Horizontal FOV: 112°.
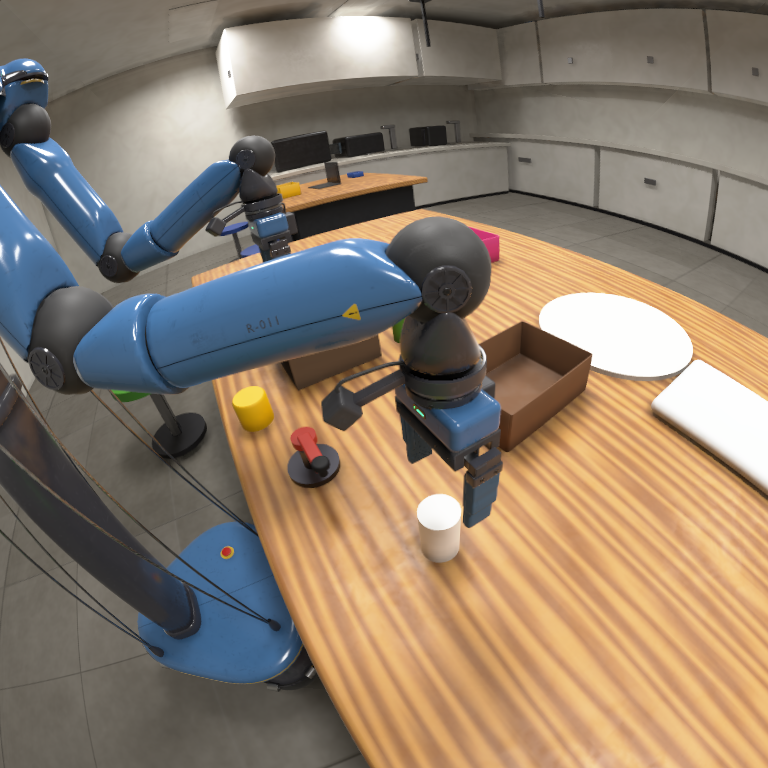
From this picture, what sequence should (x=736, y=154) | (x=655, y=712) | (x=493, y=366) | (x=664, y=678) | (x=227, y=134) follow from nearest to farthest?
1. (x=655, y=712)
2. (x=664, y=678)
3. (x=493, y=366)
4. (x=736, y=154)
5. (x=227, y=134)

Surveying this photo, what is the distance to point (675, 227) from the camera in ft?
13.000

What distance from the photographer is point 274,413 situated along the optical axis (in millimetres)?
822

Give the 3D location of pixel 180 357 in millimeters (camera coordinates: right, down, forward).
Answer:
(-144, -19, 251)

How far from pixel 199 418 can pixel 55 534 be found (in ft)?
5.030

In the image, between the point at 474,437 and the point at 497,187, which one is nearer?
the point at 474,437

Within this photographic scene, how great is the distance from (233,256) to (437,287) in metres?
5.465

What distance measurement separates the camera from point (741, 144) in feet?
9.068

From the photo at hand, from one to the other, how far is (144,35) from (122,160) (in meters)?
2.103

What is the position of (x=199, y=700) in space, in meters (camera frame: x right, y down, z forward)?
(-0.607, 1.042, 0.889)

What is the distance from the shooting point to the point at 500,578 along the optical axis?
0.470 meters

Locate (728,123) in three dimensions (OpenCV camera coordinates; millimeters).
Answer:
(4374, -3307, 2769)

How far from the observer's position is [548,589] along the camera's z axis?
1.451 feet

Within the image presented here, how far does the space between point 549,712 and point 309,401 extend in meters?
0.723

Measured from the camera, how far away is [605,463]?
0.592 metres

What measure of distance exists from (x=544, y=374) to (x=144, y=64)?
6.803m

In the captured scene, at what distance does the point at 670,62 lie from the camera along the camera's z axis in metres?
2.725

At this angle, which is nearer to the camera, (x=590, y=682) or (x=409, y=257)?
(x=409, y=257)

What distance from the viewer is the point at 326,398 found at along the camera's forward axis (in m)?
0.301

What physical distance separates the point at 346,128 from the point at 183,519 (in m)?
6.605

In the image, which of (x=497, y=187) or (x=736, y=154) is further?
(x=497, y=187)

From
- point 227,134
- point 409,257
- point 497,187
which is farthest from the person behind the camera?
point 497,187

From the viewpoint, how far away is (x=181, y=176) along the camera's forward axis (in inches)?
194.50
